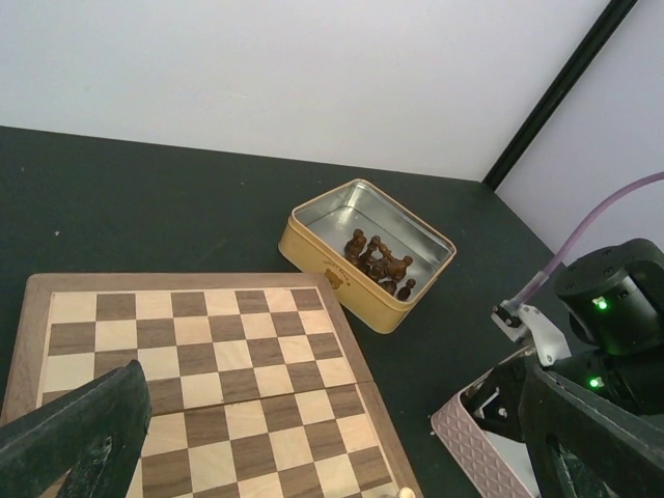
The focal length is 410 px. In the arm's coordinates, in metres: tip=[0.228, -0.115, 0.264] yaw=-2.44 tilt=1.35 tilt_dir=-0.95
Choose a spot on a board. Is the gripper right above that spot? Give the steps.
Board: at (268, 409)
Spot straight below the gripper: below the image
Offset right in the image ≈ 0.027 m
Offset up in the image ≈ 0.124 m
Image right, in the arm's axes = (cos(yaw), sin(yaw)) = (cos(-2.44), sin(-2.44)) = (-0.764, -0.645)
Image up, in the arm's axes = (-sin(yaw), cos(yaw)) = (0.645, -0.764)
Move = offset right × image right + offset up × image up = 0.027 × (-0.764, -0.645) + 0.124 × (0.645, -0.764) = (0.059, -0.112) m
Target = tip + move = (0.228, -0.115) + (0.059, -0.112) = (0.287, -0.227) m
Distance to move = √(0.059² + (-0.112)²) = 0.127 m
Lined up (within 0.02 m)? 0.127 ≥ 0.02, so no
